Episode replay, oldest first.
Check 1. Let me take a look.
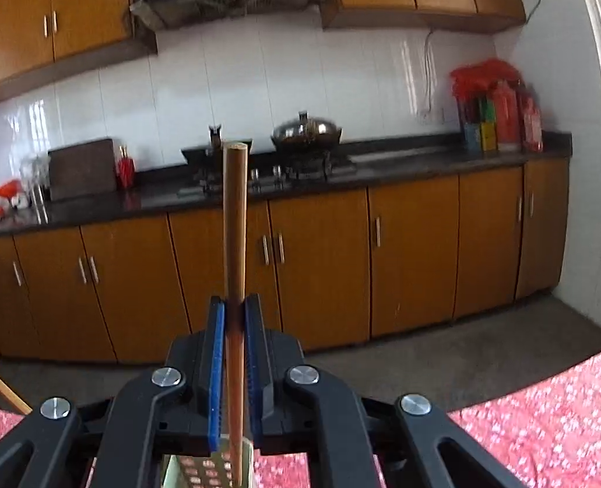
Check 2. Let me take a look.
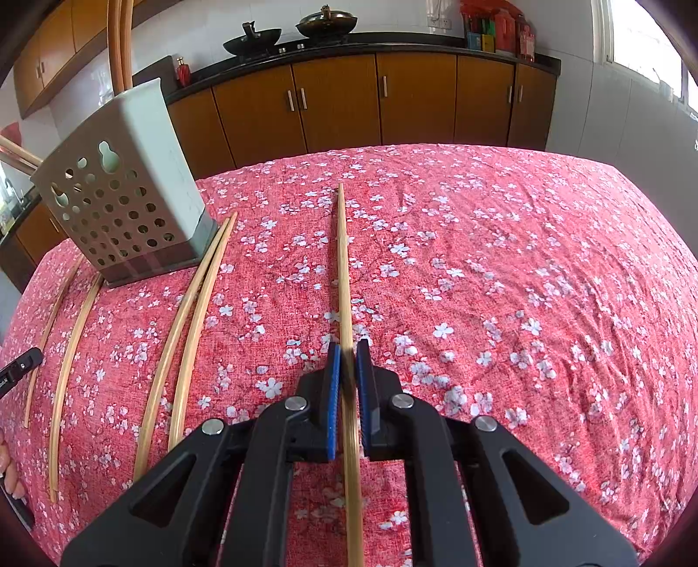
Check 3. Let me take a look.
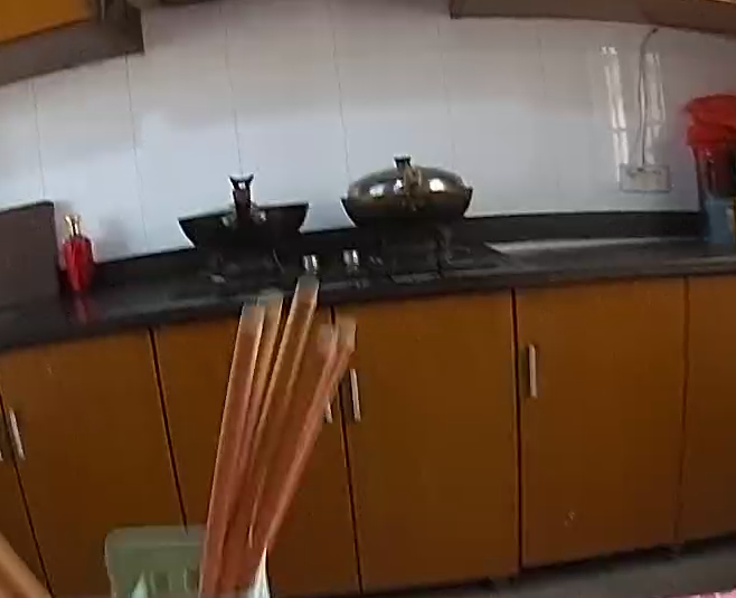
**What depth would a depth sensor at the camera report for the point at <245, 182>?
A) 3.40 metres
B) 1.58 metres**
B

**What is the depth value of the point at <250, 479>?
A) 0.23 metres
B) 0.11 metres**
A

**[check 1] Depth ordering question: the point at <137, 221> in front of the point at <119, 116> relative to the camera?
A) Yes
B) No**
A

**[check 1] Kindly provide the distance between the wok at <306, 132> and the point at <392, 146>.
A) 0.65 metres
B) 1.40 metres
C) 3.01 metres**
A

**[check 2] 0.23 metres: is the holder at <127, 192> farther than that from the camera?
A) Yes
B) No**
B

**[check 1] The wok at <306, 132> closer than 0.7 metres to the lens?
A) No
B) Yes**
A

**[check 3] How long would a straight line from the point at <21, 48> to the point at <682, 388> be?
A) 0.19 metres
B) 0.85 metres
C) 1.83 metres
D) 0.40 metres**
C

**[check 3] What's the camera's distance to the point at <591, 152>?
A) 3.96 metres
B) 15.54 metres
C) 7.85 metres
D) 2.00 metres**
D

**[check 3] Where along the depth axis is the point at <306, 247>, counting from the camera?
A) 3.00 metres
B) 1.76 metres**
B

